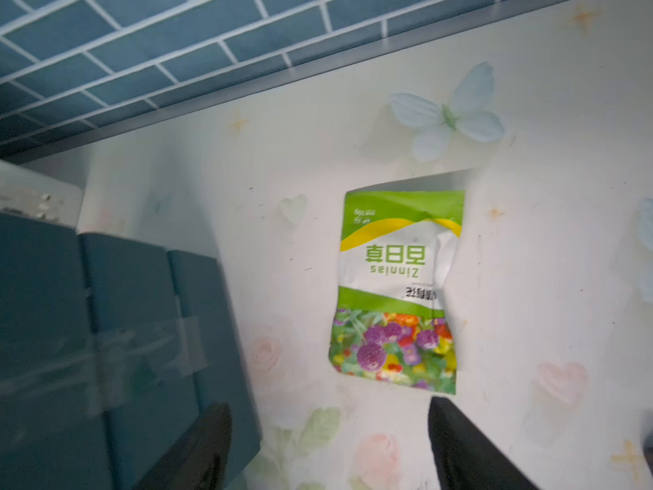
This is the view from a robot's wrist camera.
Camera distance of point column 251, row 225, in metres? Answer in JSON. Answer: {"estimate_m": 0.334}
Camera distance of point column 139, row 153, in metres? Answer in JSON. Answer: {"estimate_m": 0.401}
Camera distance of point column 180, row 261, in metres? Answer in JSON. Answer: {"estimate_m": 0.263}
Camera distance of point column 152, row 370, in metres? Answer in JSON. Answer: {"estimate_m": 0.198}
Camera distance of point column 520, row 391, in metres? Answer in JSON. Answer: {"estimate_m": 0.244}
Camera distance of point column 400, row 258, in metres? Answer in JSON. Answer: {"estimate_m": 0.276}
